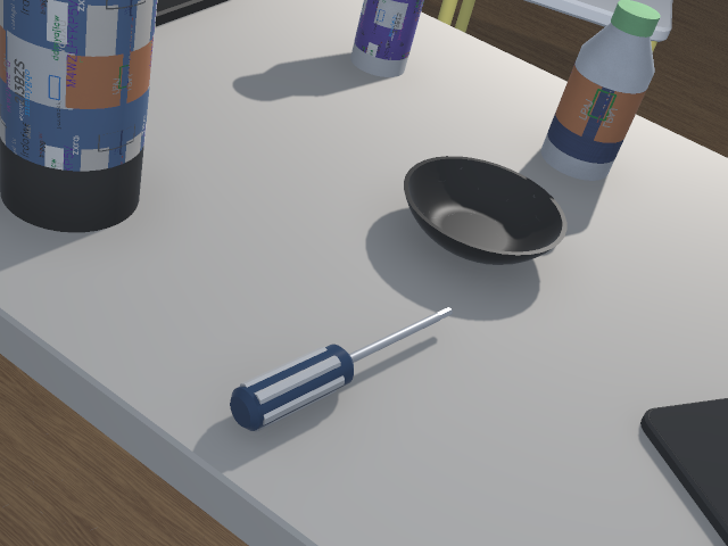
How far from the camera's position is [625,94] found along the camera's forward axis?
0.63 metres

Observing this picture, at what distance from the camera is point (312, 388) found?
42.1cm

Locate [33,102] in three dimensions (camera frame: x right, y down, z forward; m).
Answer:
(-0.162, -0.083, 0.448)

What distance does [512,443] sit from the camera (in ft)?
1.46

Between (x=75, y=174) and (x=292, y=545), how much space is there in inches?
8.78

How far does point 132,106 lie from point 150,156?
0.337ft

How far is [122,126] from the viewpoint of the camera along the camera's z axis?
18.54 inches

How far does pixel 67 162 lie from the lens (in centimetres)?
46.8

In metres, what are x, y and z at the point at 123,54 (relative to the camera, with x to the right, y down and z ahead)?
(-0.117, -0.106, 0.444)

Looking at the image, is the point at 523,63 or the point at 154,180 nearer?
the point at 154,180

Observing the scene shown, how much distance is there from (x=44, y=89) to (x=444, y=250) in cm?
24.8

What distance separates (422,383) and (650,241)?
0.24 meters

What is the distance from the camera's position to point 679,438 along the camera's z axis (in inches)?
18.25

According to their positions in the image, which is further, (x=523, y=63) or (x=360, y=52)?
(x=523, y=63)

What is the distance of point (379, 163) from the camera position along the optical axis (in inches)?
24.67

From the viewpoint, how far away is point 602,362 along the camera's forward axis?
511mm
